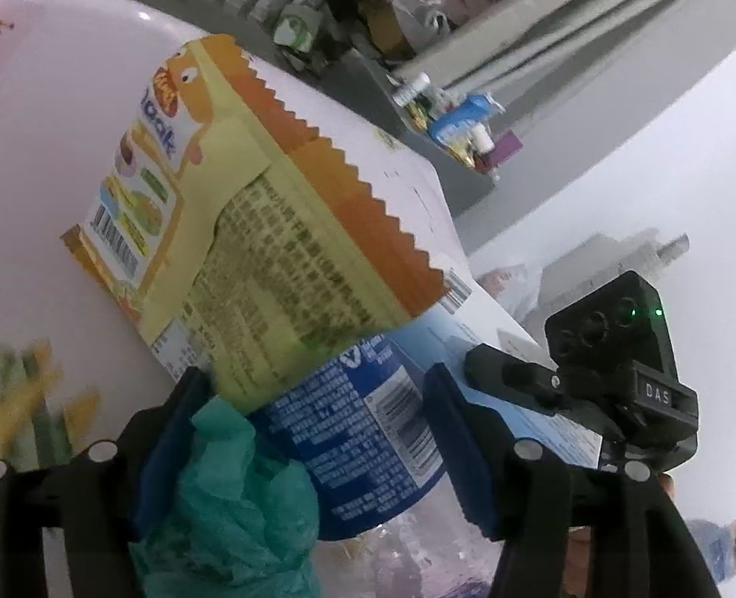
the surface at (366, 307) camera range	3.1 inches
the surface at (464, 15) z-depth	43.9 inches
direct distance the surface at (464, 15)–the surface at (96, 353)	58.5 inches
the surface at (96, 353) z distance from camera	4.0 inches
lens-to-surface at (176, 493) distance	3.0 inches
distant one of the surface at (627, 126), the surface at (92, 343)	the surface at (627, 126)
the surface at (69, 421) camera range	3.4 inches
